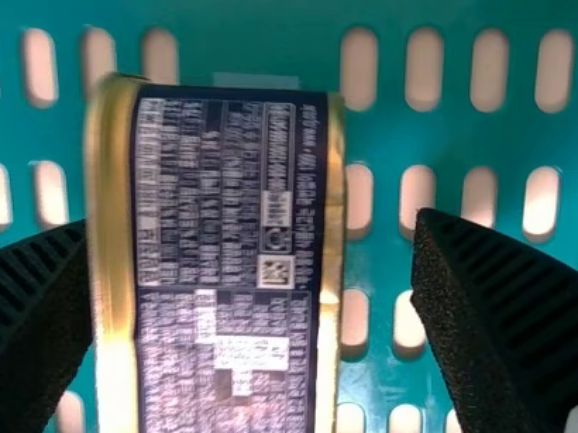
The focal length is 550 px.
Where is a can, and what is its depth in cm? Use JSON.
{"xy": [227, 291], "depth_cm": 11.4}
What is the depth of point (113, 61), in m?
0.159
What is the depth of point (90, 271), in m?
0.113
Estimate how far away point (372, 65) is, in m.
0.157
